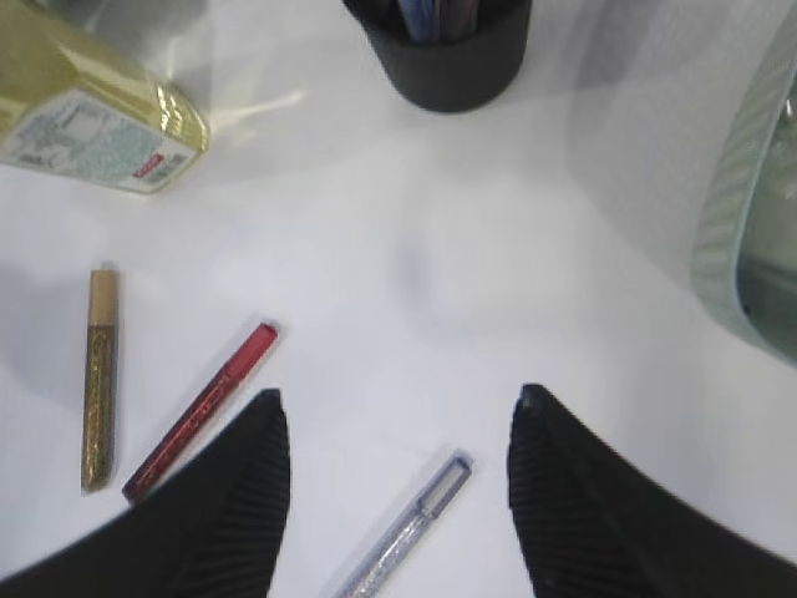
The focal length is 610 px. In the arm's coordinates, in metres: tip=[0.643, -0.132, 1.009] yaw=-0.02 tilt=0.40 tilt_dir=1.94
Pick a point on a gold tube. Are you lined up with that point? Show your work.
Gold tube: pixel (103, 308)
Going straight down, the gripper lands at: (451, 299)
Error right in the image ≈ -0.199 m
Error up in the image ≈ -0.005 m
Image right, in the arm's axes = (cos(yaw), sin(yaw)) = (cos(-0.02), sin(-0.02)) = (1.000, -0.020)
Image up, in the arm's axes = (-sin(yaw), cos(yaw)) = (0.020, 1.000)
Move = error right × image right + error up × image up = -0.199 × (1.000, -0.020) + (-0.005) × (0.020, 1.000) = (-0.199, -0.001) m
Goal = tip + move = (0.643, -0.132) + (-0.199, -0.001) = (0.444, -0.133) m
Length of the move = √((-0.199)² + (-0.001)²) = 0.199 m
Lined up (within 0.02 m)? 0.199 ≥ 0.02, so no
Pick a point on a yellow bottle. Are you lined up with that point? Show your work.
Yellow bottle: pixel (87, 115)
Going straight down, the gripper lands at: (451, 299)
Error right in the image ≈ -0.146 m
Error up in the image ≈ 0.086 m
Image right, in the arm's axes = (cos(yaw), sin(yaw)) = (cos(-0.02), sin(-0.02)) = (1.000, -0.020)
Image up, in the arm's axes = (-sin(yaw), cos(yaw)) = (0.020, 1.000)
Move = error right × image right + error up × image up = -0.146 × (1.000, -0.020) + 0.086 × (0.020, 1.000) = (-0.144, 0.089) m
Goal = tip + move = (0.643, -0.132) + (-0.144, 0.089) = (0.499, -0.043) m
Length of the move = √((-0.144)² + 0.089²) = 0.169 m
Lined up (within 0.02 m)? 0.169 ≥ 0.02, so no
